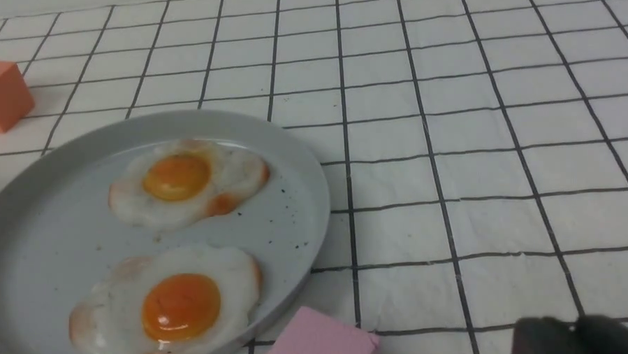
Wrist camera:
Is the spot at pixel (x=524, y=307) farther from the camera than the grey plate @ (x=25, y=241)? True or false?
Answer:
false
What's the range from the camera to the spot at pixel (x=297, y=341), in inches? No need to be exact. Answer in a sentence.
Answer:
Measured from the camera, the spot at pixel (x=297, y=341) is 9 in away.
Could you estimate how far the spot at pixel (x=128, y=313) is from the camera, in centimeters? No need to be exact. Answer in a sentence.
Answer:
The spot at pixel (x=128, y=313) is at a depth of 29 cm.
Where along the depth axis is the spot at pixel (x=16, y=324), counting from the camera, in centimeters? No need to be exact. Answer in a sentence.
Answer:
In this image, the depth of the spot at pixel (x=16, y=324) is roughly 30 cm.
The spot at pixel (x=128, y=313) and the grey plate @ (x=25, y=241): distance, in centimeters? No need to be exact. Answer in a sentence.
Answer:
The Euclidean distance from the spot at pixel (x=128, y=313) to the grey plate @ (x=25, y=241) measures 9 cm.
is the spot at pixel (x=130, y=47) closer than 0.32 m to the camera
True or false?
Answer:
false
